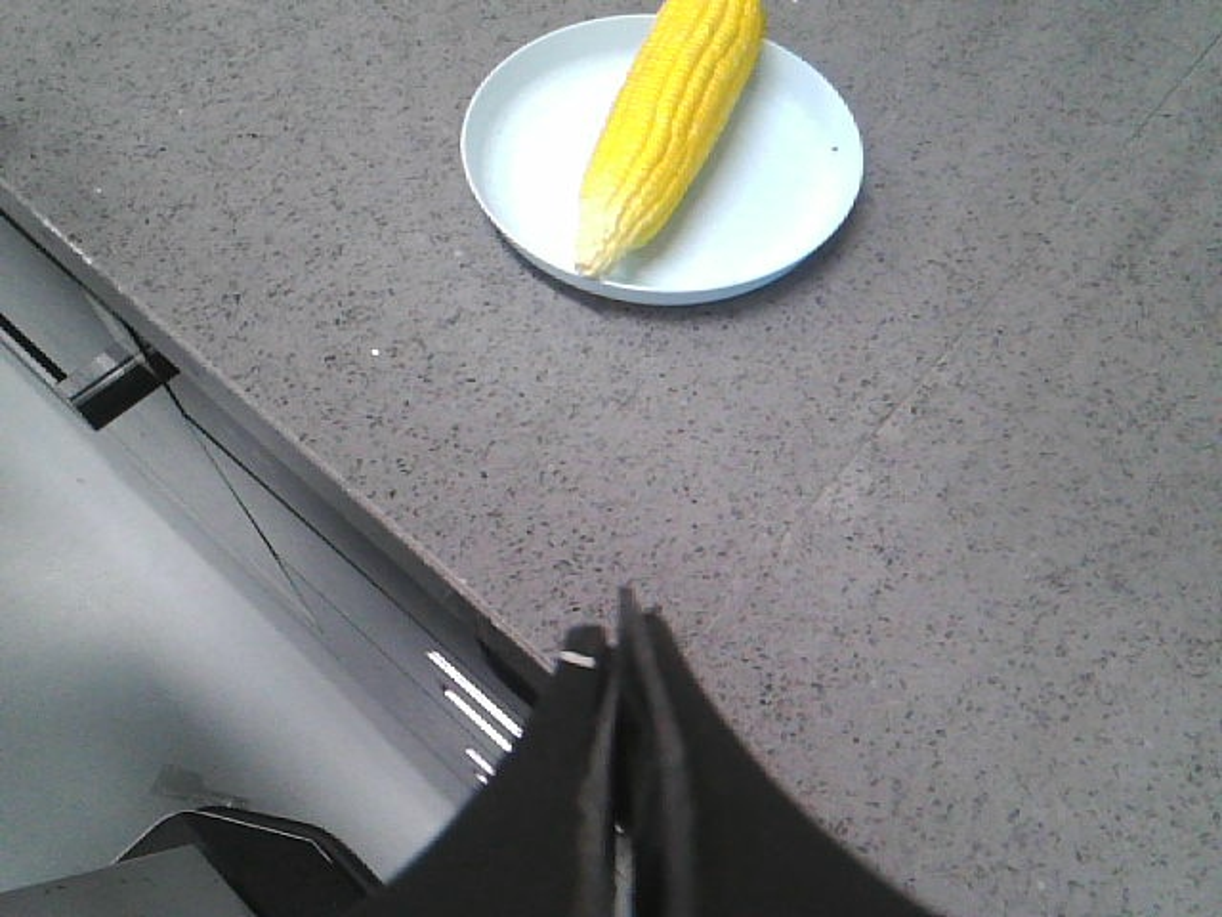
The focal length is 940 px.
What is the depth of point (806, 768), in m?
0.307
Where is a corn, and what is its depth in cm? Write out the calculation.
Position in the image: (694, 65)
Endpoints: (613, 109), (707, 155)
Span in the image = √((707 - 613)² + (155 - 109)²) = 105 px
Real span ≈ 4.6 cm
Depth = focal length · real span / span in the image = 940 · 4.6 / 105 = 41.2 cm
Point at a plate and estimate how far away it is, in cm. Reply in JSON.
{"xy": [778, 182], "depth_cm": 44.5}
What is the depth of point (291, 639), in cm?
125.4
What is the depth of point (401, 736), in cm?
119.2
